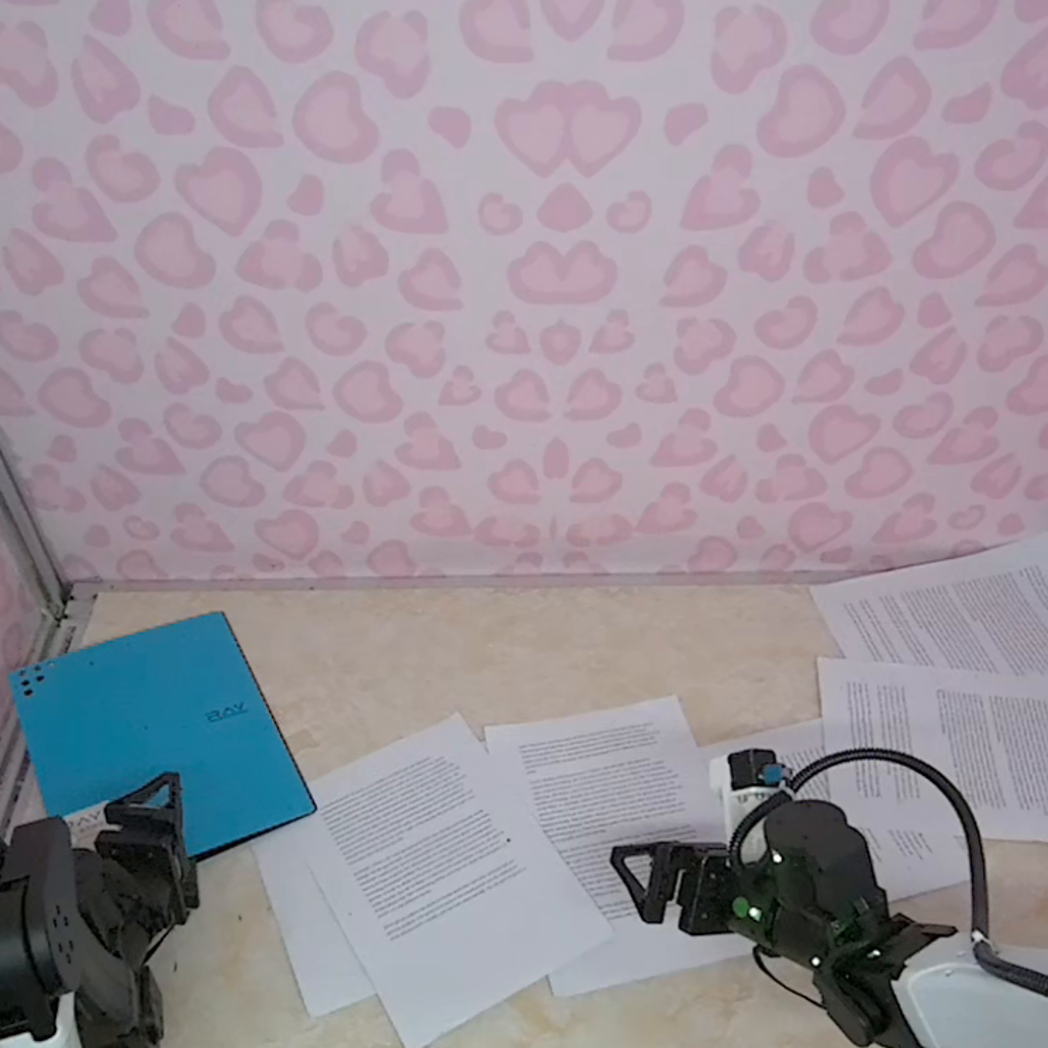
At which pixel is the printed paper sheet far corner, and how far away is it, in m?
(900, 614), 1.206 m
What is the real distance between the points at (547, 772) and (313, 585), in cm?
39.4
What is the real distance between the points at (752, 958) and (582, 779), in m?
0.295
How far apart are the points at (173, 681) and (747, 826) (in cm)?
63.7
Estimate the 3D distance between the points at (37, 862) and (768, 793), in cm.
51.6
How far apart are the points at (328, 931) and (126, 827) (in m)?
0.202
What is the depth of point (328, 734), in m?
1.102
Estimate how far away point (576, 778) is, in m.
1.061
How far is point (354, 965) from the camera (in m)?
0.932
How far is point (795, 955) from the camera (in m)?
0.757
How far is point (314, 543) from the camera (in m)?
1.226
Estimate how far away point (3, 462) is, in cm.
111.7
